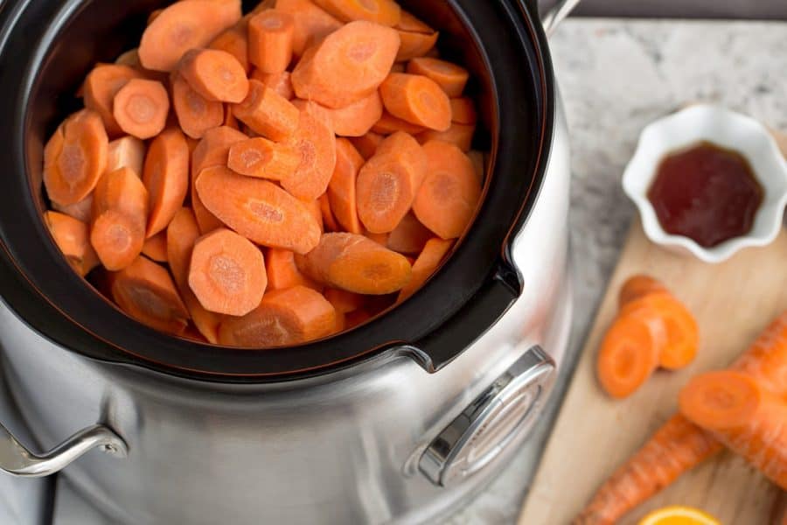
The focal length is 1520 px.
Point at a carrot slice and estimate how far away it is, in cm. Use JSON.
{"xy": [258, 210], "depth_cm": 64.2}
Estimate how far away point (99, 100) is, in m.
0.680
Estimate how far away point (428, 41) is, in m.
0.698
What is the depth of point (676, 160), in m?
0.855
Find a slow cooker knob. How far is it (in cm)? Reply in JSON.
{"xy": [491, 420], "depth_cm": 67.7}
